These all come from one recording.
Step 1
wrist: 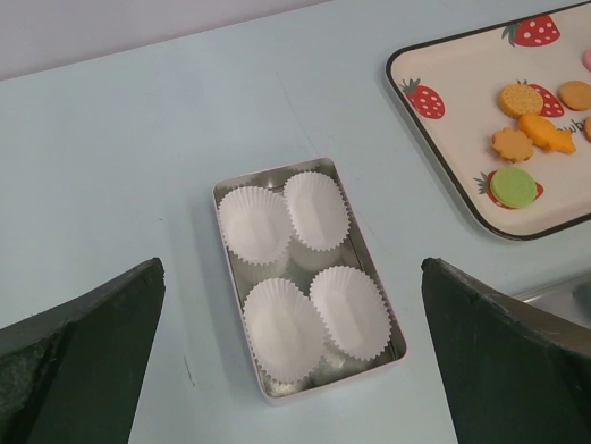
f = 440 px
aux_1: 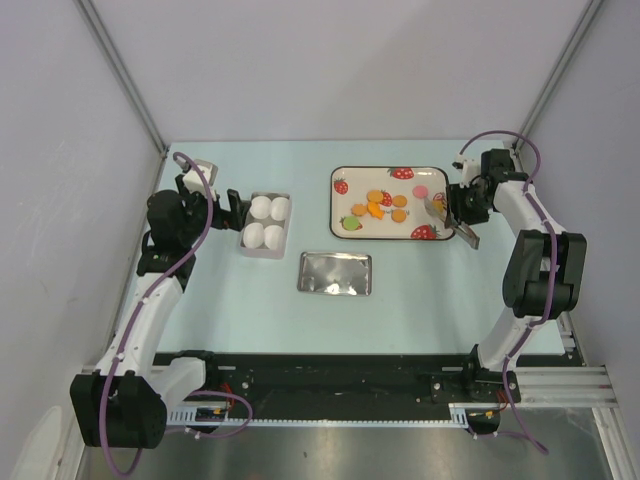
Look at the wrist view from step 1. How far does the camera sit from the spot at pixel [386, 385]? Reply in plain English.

The spot at pixel [386, 385] sits 36.0cm from the camera.

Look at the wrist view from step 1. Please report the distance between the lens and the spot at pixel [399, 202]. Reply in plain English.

In camera coordinates, the spot at pixel [399, 202] has a depth of 43.9cm.

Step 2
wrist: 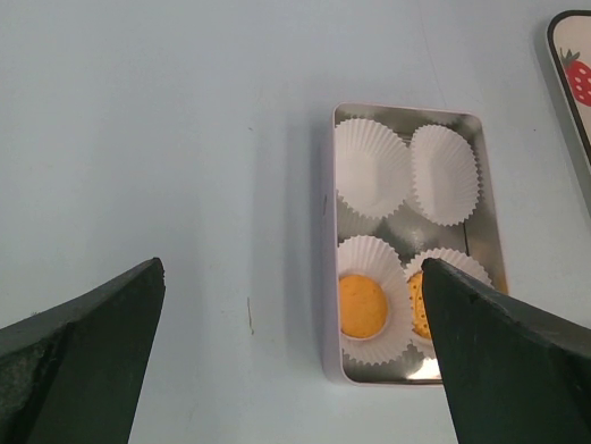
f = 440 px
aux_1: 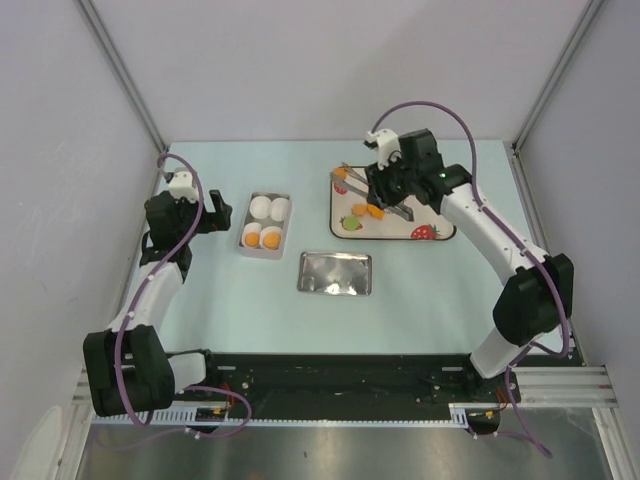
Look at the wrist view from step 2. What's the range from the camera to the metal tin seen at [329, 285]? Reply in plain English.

The metal tin seen at [329, 285] is at a depth of 29.4cm.

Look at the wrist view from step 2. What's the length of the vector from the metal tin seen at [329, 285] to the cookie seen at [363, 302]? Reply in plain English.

As the crow flies, the metal tin seen at [329, 285] to the cookie seen at [363, 302] is 3.1cm.

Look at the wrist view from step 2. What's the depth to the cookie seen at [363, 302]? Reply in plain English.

The camera depth at the cookie seen at [363, 302] is 30.8cm.

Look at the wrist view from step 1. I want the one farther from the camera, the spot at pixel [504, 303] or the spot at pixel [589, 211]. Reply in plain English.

Of the pair the spot at pixel [504, 303] and the spot at pixel [589, 211], the one farther out is the spot at pixel [589, 211].

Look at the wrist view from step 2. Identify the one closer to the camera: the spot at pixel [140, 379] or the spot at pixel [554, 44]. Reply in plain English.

Looking at the spot at pixel [140, 379] and the spot at pixel [554, 44], the camera sits closer to the spot at pixel [140, 379].

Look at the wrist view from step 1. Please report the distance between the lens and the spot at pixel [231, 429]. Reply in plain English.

The distance between the lens and the spot at pixel [231, 429] is 34.3cm.

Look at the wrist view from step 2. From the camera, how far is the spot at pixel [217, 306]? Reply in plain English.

Looking through the camera, the spot at pixel [217, 306] is about 30.3cm away.

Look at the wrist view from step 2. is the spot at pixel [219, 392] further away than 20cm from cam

Yes.

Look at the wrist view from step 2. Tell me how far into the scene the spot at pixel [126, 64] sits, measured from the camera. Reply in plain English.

By my estimate, the spot at pixel [126, 64] is 35.6cm from the camera.

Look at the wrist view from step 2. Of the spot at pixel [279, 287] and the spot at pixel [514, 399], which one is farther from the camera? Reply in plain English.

Out of the spot at pixel [514, 399] and the spot at pixel [279, 287], the one further from the camera is the spot at pixel [279, 287].

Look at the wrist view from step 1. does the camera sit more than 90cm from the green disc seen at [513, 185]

No.

